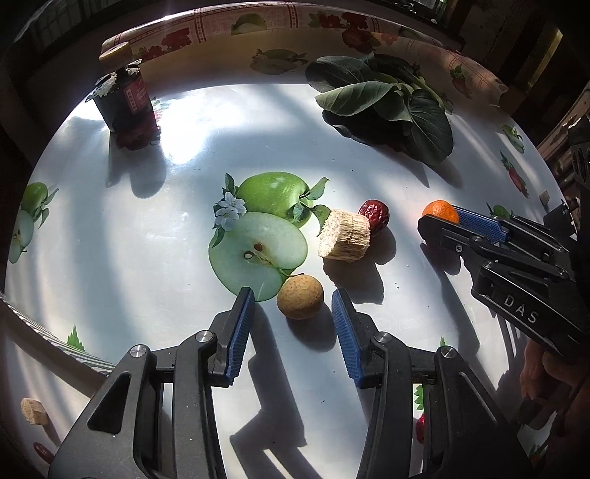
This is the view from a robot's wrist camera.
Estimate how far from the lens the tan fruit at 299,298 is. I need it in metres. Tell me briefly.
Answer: Somewhere near 0.110 meters.
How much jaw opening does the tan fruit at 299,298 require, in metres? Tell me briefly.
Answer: 0.024 meters
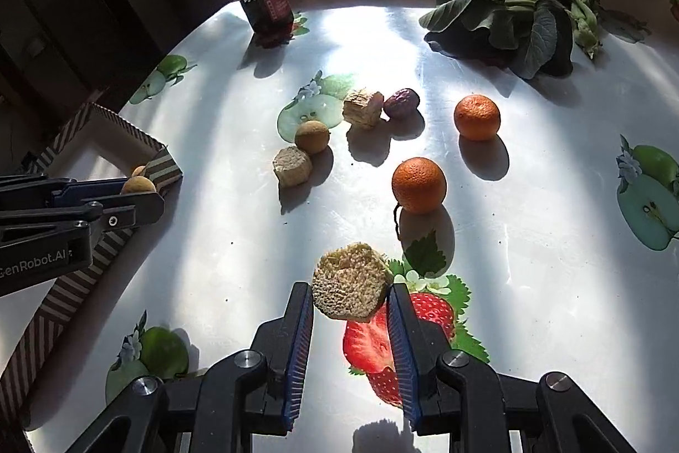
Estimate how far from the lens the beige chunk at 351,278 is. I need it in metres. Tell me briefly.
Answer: Somewhere near 0.118 meters.
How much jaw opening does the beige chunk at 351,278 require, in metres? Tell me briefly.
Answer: 0.027 meters
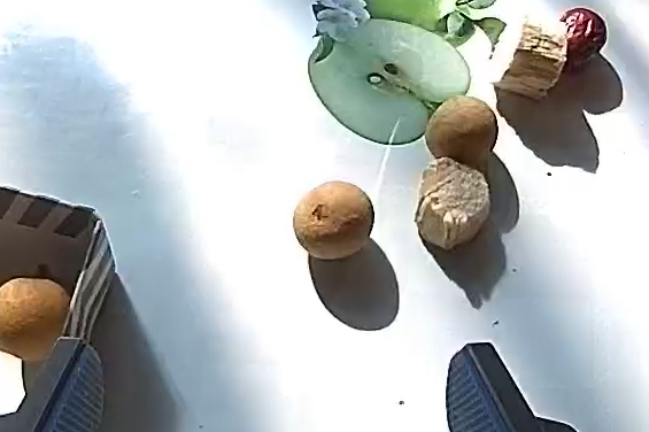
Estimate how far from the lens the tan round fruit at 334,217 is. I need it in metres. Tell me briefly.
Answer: Somewhere near 0.211 meters.
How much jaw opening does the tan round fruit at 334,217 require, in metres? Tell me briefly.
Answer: 0.024 meters
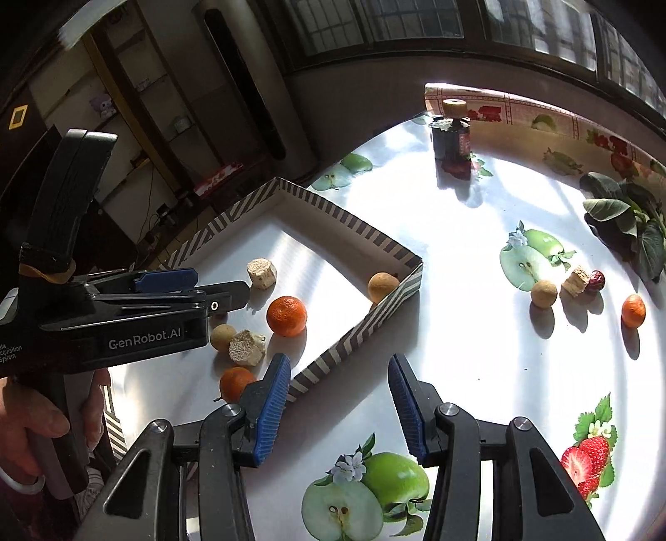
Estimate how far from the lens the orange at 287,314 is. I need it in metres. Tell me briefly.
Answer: Somewhere near 0.197 meters.
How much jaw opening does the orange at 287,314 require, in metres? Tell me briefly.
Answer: 0.033 meters
